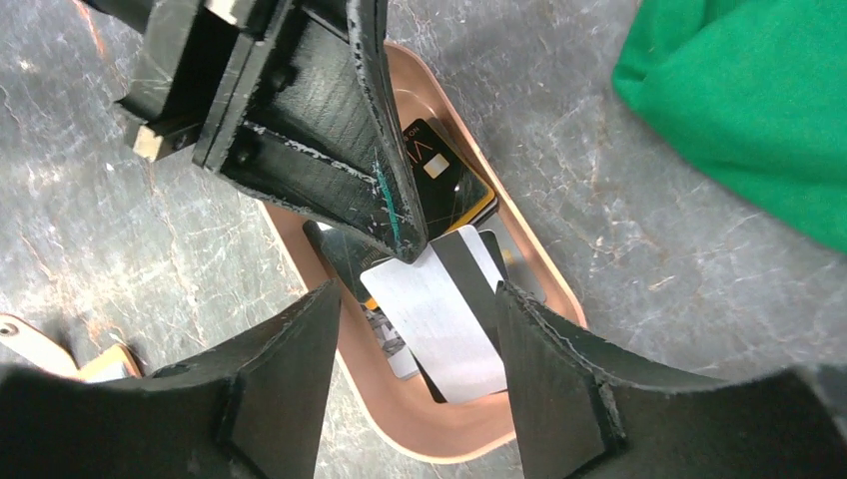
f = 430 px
My fingers vs the black gold-edged VIP card seen at (453, 192): how far apart, left to right (inches)? Reply in plain English.

Laterally, the black gold-edged VIP card seen at (453, 192) lies away from the gripper tips by 0.7 in right.

In the direction the gripper is pointing, how far off is the green cloth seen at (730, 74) (inches)? Reply in plain English.

Along the tool axis, the green cloth sits beyond the tool tip by 3.0 in.

What is the forward (approach-axis) distance from the jaw tips to the black gold-edged VIP card seen at (453, 192) (inches)? Reply in plain English.

Along where the gripper points, the separation between its tips and the black gold-edged VIP card seen at (453, 192) is 2.8 in.

Quick one: lateral offset from the jaws to the green cloth (inches)? Reply in plain English.

I need to move sideways to line up with the green cloth, and the move is 4.9 in right.

